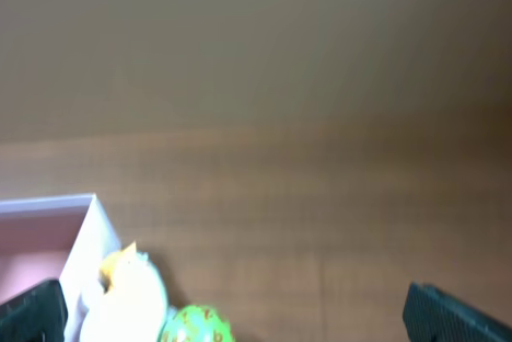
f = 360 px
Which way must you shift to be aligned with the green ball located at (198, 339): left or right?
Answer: left
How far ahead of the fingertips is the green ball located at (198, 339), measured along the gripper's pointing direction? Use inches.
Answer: 5.1 in
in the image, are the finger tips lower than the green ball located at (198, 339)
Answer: no
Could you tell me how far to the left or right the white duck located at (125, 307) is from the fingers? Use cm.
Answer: 10.6 cm to the left
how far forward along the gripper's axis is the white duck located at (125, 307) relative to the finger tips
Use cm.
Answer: 16.1 cm
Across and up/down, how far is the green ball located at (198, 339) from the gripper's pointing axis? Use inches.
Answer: 1.5 in to the left / 6.8 in down
